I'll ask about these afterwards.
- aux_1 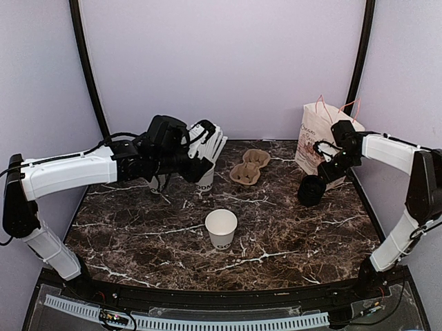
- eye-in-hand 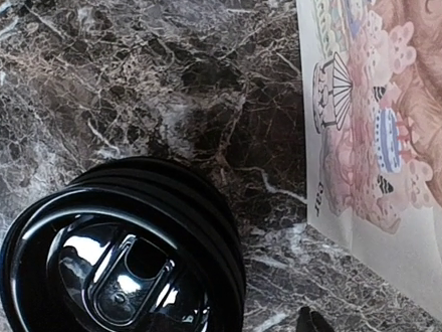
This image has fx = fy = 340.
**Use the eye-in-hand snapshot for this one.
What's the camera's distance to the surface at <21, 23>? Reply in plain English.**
Approximately 18.2 centimetres.

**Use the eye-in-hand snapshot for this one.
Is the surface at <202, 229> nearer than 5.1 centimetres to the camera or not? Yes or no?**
No

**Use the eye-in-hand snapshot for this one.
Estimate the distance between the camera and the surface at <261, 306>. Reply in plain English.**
It's 19.7 centimetres away.

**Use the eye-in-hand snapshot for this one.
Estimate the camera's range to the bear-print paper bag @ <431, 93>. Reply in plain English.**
About 6.9 centimetres from the camera.

